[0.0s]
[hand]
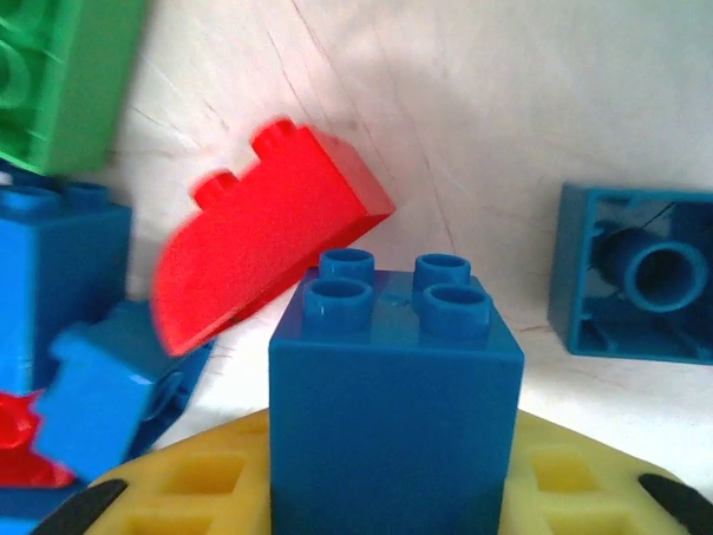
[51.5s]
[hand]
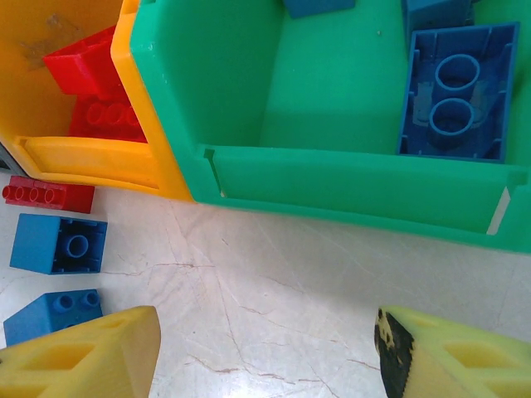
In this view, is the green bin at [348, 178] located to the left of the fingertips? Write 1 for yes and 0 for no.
0

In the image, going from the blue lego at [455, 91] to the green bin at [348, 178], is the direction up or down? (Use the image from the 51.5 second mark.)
down

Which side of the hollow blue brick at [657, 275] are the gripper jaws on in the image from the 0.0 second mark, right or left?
left

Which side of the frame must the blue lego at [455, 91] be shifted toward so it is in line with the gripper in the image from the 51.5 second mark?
left

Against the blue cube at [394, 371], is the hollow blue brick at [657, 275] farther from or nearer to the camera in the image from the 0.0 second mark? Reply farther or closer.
farther

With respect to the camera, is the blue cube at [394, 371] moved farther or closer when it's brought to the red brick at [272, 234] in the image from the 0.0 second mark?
farther

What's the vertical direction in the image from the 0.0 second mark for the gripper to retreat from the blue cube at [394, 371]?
down

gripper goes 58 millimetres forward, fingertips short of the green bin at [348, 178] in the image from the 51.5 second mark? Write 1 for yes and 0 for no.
0

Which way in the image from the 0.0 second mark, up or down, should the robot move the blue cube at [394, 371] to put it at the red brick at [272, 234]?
up

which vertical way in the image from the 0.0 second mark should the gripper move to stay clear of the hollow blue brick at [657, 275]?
down

